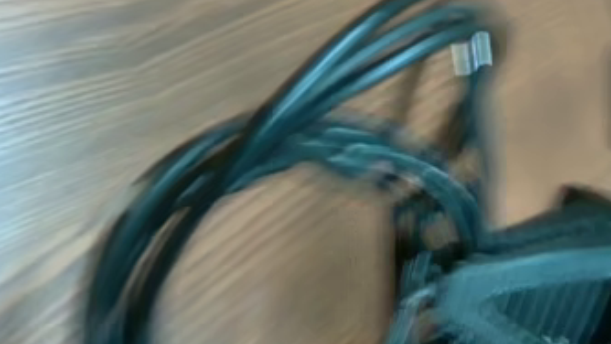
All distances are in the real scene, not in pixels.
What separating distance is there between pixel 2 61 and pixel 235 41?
14.7 cm

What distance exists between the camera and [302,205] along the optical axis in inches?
16.78

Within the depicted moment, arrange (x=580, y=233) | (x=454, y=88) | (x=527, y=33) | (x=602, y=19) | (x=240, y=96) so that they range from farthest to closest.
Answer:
(x=602, y=19), (x=527, y=33), (x=454, y=88), (x=240, y=96), (x=580, y=233)

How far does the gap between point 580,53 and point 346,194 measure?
404mm

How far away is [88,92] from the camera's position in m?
0.353

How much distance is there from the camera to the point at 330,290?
429mm

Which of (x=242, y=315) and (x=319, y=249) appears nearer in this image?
(x=242, y=315)

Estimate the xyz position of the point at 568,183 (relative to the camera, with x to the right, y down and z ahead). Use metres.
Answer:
(0.283, 0.013, 0.627)

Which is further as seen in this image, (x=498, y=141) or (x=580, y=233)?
(x=498, y=141)

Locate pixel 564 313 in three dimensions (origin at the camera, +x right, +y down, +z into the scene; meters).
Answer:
(0.080, 0.044, 0.178)

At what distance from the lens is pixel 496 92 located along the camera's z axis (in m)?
0.579

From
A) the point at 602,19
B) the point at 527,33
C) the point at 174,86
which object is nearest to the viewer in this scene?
the point at 174,86

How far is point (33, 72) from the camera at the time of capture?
33.7cm

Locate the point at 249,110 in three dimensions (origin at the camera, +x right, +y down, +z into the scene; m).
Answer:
(-0.038, -0.042, 0.413)

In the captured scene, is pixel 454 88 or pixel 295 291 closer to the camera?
pixel 295 291

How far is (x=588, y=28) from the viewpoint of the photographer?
70.1 centimetres

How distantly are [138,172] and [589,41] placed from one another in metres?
0.578

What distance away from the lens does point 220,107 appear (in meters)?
0.400

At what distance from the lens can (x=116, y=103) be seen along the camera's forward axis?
36.1 centimetres

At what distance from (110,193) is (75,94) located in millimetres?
60

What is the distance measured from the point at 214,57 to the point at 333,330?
0.208 meters

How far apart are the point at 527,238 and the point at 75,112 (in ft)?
0.867

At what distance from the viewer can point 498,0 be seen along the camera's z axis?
604 mm
